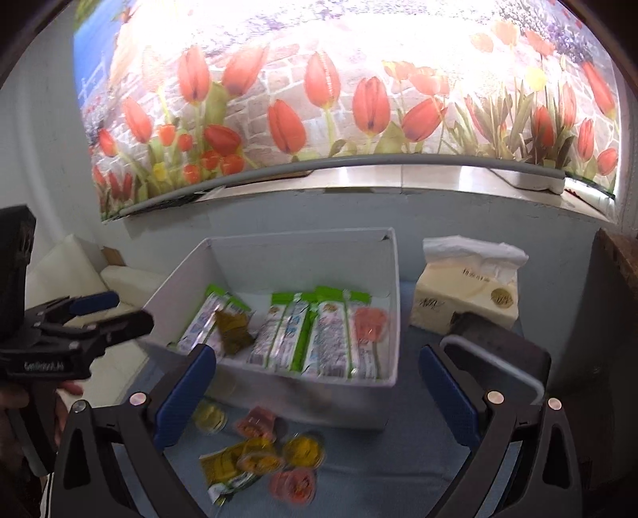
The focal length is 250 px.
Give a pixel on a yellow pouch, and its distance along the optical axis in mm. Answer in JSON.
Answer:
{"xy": [227, 471], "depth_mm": 174}

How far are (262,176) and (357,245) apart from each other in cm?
22.9

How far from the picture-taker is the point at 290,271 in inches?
14.49

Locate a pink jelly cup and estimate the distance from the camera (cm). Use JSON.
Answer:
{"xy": [368, 323], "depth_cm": 27.3}

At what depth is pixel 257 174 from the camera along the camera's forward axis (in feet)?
1.354

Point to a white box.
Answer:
(393, 287)

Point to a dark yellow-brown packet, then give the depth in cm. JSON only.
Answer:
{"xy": [233, 328], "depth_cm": 31.6}

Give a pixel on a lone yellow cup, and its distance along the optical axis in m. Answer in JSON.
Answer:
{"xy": [209, 416], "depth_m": 0.247}

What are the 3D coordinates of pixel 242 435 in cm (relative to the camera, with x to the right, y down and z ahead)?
(-8.4, 18.5, 23.1)

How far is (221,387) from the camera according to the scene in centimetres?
22.3

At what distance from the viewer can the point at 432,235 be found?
1.340 ft

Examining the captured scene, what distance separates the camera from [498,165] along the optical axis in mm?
298

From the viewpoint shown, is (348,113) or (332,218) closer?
(348,113)

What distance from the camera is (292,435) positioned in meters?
0.227

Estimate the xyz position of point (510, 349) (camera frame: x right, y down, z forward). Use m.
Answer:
(0.196, 0.074, 0.179)

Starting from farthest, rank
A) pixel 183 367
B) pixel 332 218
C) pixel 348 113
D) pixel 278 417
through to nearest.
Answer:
pixel 332 218 > pixel 348 113 > pixel 278 417 > pixel 183 367

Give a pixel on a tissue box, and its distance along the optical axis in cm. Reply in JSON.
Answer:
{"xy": [466, 287], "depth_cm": 24.4}

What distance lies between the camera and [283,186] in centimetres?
47.5

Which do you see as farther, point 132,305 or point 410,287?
point 132,305

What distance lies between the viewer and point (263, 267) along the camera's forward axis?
376 mm

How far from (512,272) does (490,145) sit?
23.0cm

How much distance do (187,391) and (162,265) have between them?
33.95 inches

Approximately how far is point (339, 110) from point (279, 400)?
1.298 feet
